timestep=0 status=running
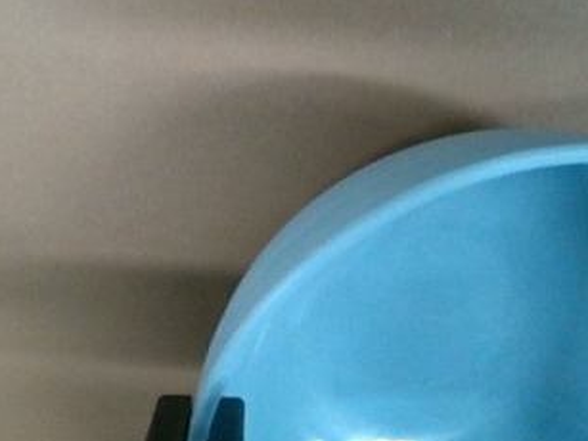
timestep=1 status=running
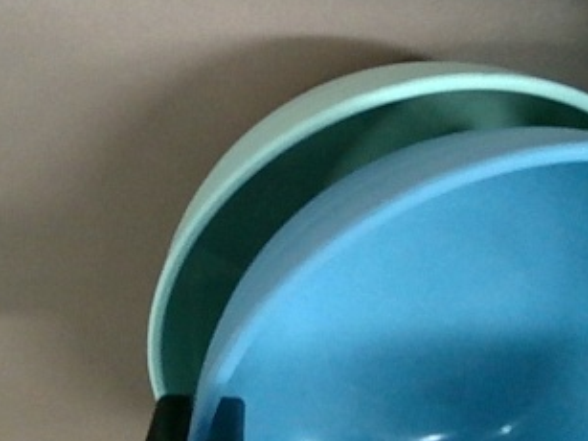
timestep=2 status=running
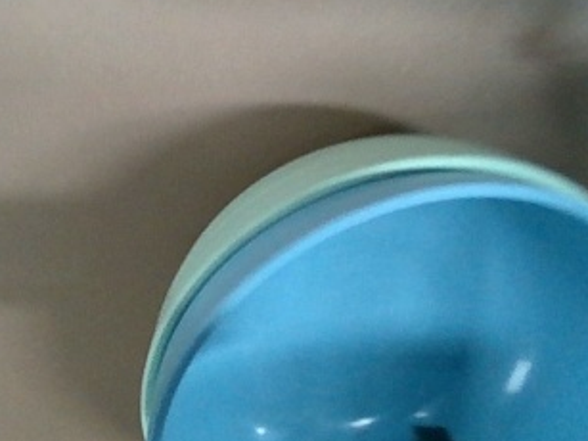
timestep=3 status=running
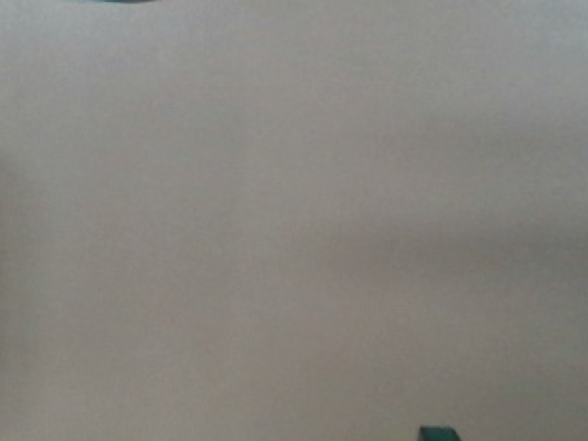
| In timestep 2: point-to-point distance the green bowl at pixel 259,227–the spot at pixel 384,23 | 74 mm |
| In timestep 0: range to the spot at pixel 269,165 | 185 mm |
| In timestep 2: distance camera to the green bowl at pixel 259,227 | 168 mm |
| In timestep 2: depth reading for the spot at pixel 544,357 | 222 mm |
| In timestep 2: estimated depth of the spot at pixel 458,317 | 232 mm |
